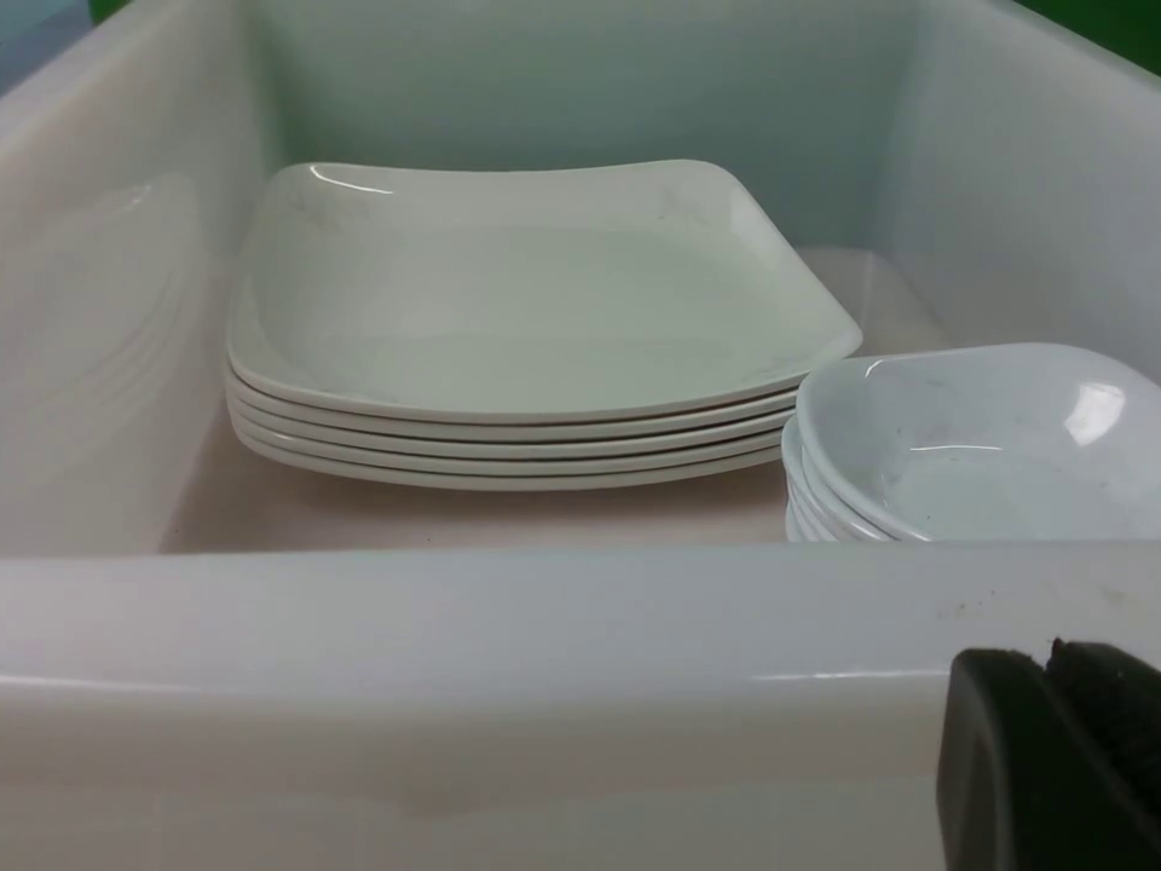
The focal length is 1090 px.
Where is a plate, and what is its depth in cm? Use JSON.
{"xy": [573, 294], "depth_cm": 46.4}
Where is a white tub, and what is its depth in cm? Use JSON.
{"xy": [569, 703], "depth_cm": 11.9}
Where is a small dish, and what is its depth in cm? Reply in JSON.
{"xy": [998, 443], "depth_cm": 34.3}
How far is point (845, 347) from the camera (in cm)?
38.2
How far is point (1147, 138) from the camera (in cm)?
36.9
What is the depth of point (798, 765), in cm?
12.3
